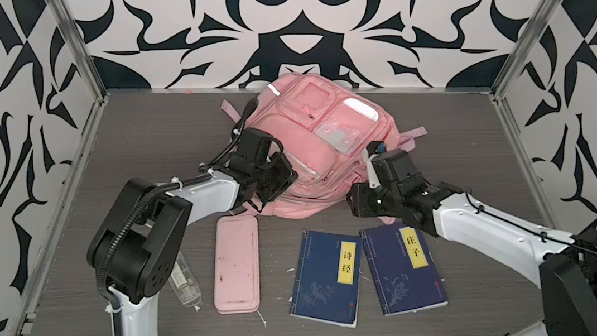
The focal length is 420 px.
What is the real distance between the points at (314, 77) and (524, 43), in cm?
56.9
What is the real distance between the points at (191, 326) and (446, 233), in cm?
53.0
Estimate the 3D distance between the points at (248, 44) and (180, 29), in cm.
18.3
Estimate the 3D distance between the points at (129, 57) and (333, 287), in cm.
82.3
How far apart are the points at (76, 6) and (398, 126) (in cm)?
87.4
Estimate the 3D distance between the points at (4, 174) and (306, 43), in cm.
78.1
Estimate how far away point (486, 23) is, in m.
1.120
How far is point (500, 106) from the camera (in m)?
1.280
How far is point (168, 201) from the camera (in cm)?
53.2
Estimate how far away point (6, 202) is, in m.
0.868
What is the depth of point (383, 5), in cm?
108.0
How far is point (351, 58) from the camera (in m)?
1.213
